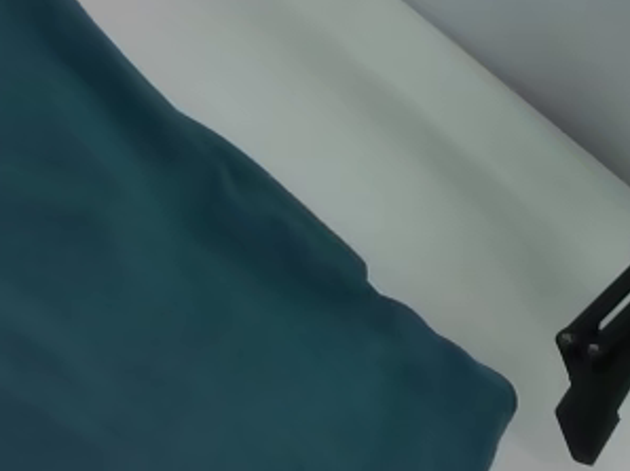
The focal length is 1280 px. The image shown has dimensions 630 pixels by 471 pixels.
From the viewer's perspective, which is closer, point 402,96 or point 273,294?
point 273,294

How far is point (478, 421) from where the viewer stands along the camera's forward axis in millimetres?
447

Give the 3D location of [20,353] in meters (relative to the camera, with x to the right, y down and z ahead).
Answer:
(-0.076, 0.031, 0.344)

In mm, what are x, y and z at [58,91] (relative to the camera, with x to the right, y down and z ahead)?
(-90, -51, 457)

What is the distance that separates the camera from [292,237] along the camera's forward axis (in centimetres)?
47.2

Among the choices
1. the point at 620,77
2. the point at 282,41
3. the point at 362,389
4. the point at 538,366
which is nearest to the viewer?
the point at 362,389

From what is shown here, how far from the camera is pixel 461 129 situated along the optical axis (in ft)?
2.28

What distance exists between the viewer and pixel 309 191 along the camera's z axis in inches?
20.64

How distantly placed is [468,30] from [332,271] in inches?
14.96

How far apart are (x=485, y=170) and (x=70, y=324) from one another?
34.3 centimetres

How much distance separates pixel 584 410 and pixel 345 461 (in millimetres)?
73

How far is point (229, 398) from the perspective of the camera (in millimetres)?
381

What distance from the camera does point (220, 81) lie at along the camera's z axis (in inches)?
21.88

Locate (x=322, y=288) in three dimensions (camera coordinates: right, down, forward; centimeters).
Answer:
(0.3, 1.9, 45.9)

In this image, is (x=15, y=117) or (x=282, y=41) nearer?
(x=15, y=117)

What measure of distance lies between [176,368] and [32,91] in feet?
0.41

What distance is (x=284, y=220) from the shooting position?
0.48 m

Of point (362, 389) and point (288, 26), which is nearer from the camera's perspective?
point (362, 389)

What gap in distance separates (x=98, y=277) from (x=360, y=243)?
0.15 metres

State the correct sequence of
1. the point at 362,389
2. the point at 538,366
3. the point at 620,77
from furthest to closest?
1. the point at 620,77
2. the point at 538,366
3. the point at 362,389

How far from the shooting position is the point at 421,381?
446 mm

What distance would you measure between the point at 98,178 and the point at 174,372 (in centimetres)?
8.6

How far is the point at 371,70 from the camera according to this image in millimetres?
678
